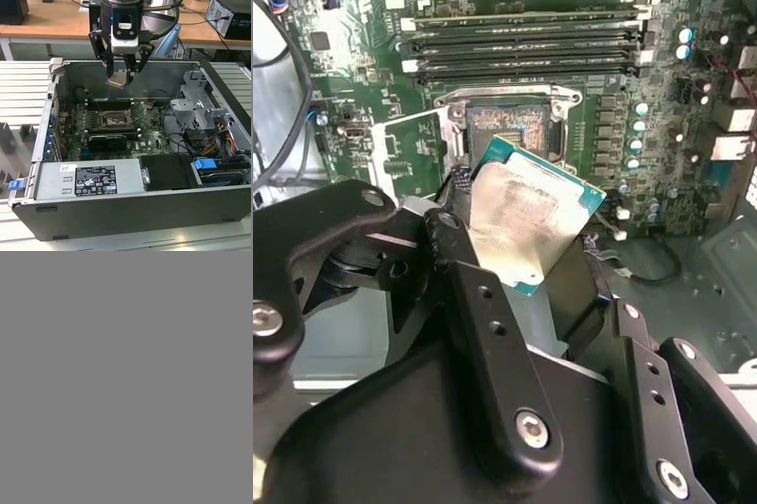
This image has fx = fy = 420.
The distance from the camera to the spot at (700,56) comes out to 27.3 centimetres.
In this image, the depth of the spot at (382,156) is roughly 26.5 centimetres.
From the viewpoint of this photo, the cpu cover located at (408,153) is 31.0 centimetres away.
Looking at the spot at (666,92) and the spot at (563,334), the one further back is the spot at (666,92).
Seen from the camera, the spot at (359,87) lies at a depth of 28.2 centimetres.
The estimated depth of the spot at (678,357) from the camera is 10.8 centimetres.
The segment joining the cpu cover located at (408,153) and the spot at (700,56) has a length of 20.9 centimetres.
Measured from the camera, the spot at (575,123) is 29.8 centimetres away.
